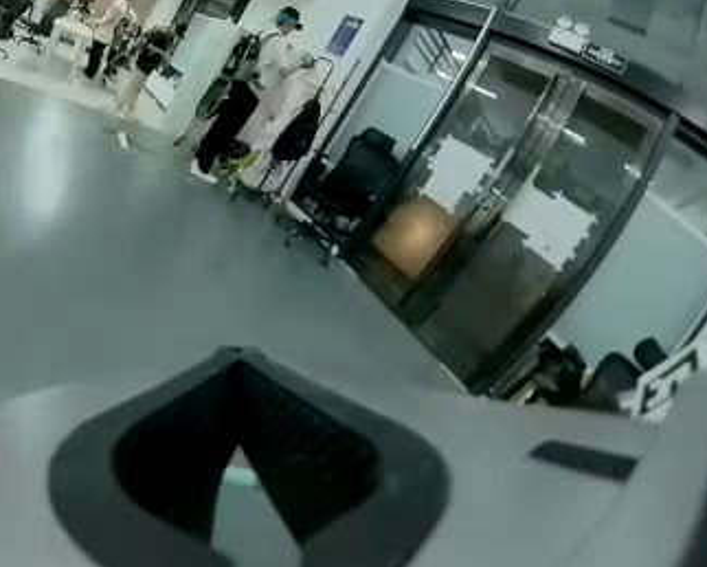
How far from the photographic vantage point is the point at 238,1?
3.401 meters

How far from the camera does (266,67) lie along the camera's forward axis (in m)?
2.241

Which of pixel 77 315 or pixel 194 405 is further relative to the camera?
pixel 77 315

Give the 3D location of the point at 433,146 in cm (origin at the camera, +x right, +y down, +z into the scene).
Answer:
(73.0, -112.2, 274.7)

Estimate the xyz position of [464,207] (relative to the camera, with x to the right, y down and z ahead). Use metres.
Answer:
(0.891, -0.561, 2.662)

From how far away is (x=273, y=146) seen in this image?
2.673 metres

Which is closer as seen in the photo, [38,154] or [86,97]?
[38,154]

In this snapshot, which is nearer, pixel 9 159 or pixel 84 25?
pixel 9 159

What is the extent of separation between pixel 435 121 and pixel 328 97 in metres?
1.039

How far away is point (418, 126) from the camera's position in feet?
9.301

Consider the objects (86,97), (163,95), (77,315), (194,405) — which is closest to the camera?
(194,405)

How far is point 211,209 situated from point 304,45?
7.085 feet

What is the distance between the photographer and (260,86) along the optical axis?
233.0 cm

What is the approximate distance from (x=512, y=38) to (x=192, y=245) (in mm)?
2806

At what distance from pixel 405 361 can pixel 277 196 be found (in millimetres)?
1916

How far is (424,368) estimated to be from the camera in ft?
8.374

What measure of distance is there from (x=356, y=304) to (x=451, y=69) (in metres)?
2.185

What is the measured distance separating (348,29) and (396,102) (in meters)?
0.879

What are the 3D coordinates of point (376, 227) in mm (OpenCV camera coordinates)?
(220, -501, 3094)

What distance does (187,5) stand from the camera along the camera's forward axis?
3.637 meters

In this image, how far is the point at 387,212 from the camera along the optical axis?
3.016 m

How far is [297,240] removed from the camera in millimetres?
3014

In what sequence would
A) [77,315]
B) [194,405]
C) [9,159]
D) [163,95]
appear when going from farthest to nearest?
[163,95] > [9,159] > [77,315] > [194,405]
